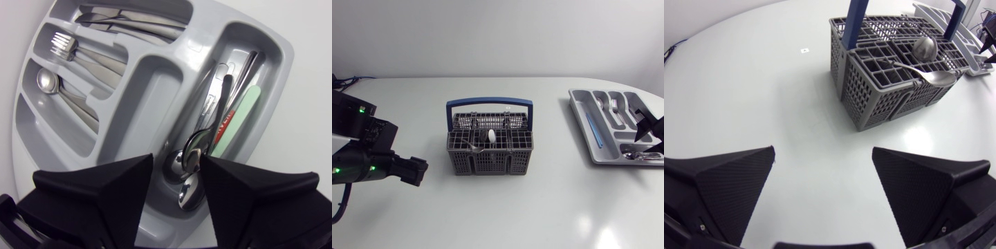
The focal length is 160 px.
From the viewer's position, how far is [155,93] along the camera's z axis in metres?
0.153

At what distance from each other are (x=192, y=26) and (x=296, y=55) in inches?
4.71

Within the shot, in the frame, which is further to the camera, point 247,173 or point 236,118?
point 236,118

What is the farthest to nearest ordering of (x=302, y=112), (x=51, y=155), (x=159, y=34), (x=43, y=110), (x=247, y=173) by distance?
1. (x=51, y=155)
2. (x=43, y=110)
3. (x=159, y=34)
4. (x=302, y=112)
5. (x=247, y=173)

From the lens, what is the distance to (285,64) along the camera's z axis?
96 mm

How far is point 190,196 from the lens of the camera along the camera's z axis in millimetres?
133

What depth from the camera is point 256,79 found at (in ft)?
0.421

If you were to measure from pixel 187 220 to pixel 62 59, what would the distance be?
286mm

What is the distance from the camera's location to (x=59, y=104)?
21.4 cm

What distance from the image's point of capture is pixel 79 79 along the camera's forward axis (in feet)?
0.568

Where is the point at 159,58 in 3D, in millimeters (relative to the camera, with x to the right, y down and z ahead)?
(-5, -54, 121)

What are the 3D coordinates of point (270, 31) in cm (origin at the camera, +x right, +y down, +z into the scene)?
(8.9, -8.0, 9.4)

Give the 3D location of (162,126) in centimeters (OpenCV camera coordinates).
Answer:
(-0.2, 0.2, 12.3)

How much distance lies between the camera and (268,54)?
0.113 meters

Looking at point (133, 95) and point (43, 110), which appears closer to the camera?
point (133, 95)

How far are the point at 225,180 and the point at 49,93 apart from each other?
0.287 meters

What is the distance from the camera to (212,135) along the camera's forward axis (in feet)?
0.450

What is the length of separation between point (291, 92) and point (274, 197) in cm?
13.8

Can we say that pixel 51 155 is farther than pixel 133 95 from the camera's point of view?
Yes

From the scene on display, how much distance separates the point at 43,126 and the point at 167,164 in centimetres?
16.7

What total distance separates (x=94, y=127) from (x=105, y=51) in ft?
0.326

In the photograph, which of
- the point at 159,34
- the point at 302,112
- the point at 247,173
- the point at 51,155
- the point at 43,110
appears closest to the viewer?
the point at 247,173

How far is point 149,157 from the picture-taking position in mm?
106
